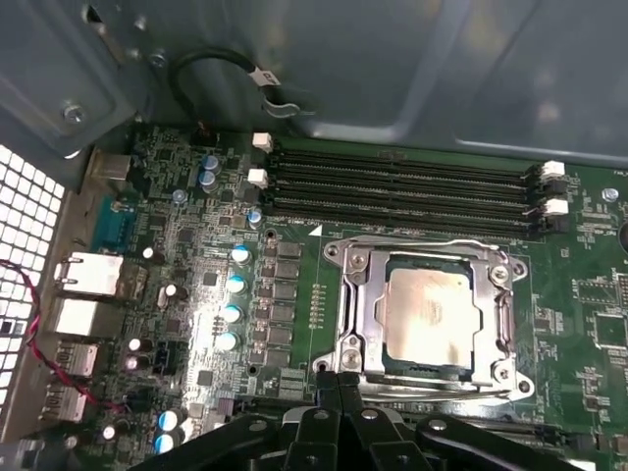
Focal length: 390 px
dist the silver cpu cover at column 357, row 305 to the surface at column 143, row 166: 13.3cm
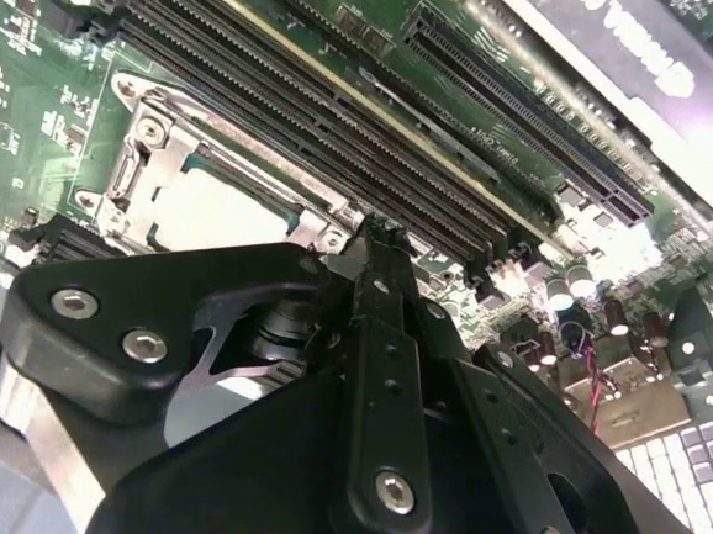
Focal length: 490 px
dist the cpu cover at column 137, row 154 to the surface at column 478, row 153: 11.0cm
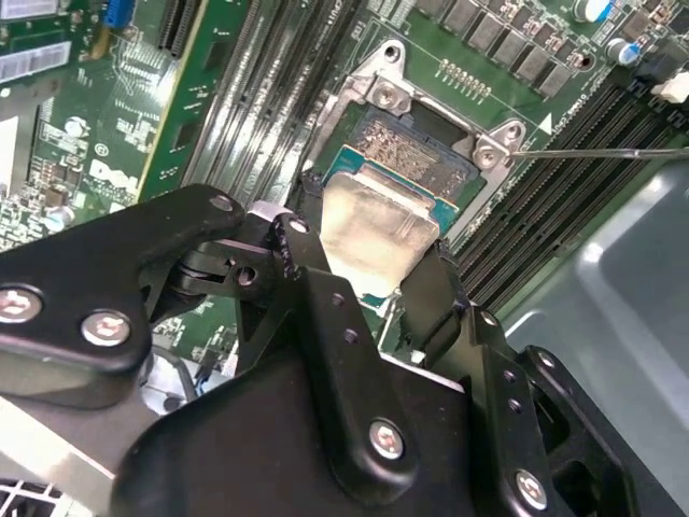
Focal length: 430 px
dist the surface at column 178, row 140 to the cpu at column 373, row 232: 7.4cm
